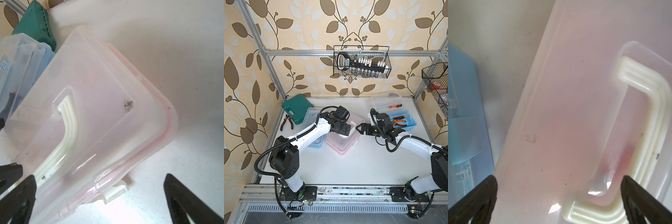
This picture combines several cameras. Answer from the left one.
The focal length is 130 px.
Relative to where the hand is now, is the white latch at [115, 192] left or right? right
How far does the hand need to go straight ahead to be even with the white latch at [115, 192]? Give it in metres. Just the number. 0.065
